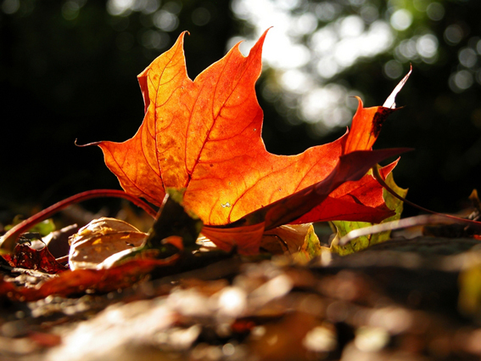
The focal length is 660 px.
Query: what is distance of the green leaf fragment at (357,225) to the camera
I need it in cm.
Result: about 23.9 cm
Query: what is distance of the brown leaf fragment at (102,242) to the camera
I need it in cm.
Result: about 19.8 cm
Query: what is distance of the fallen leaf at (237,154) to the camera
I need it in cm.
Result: about 21.7 cm
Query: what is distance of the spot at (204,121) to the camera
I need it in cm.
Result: about 21.9 cm
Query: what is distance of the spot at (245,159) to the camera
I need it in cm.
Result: about 21.6 cm
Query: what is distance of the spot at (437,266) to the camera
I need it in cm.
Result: about 14.9 cm
